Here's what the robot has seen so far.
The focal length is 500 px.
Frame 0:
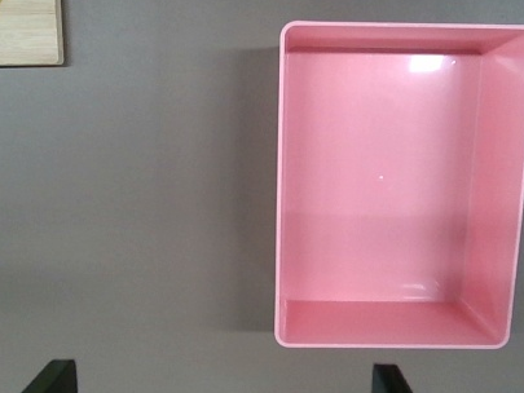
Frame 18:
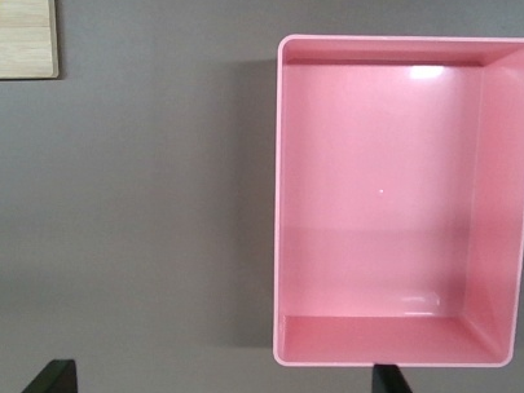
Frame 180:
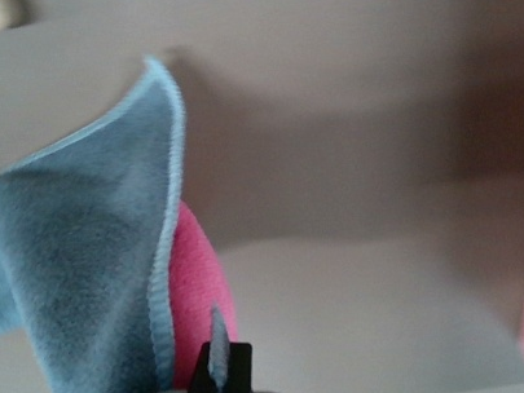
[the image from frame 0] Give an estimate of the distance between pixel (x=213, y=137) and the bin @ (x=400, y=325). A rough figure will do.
My estimate is 298 mm.

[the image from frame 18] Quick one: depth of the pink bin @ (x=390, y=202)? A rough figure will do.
Roughly 577 mm.

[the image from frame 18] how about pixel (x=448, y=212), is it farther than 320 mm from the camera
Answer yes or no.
yes

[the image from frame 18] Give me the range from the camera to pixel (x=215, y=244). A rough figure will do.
Close to 586 mm.

